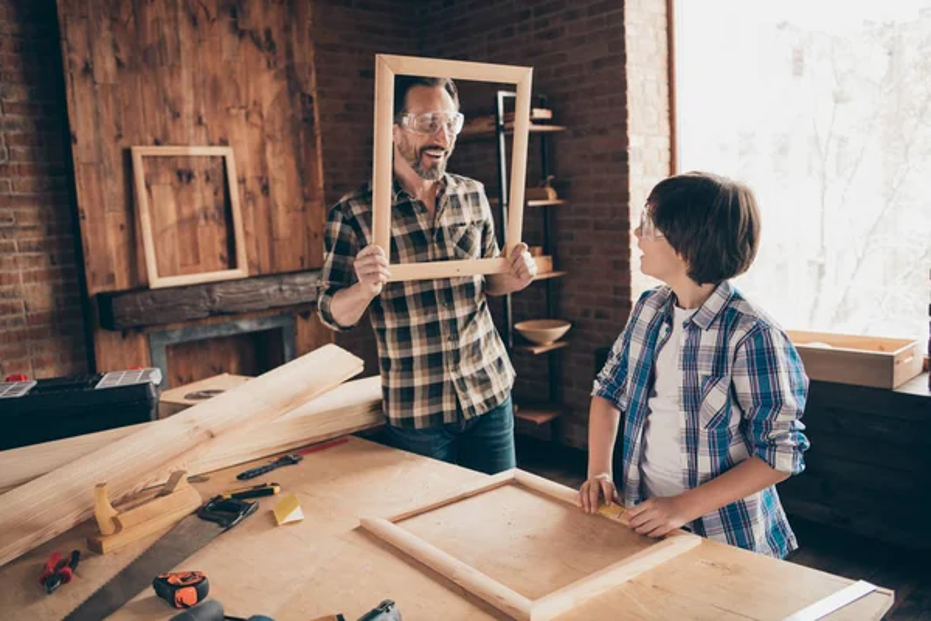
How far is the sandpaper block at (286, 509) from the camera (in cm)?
152.1
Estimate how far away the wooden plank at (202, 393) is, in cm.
231.9
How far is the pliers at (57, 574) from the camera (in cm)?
131.7
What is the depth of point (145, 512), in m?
1.478
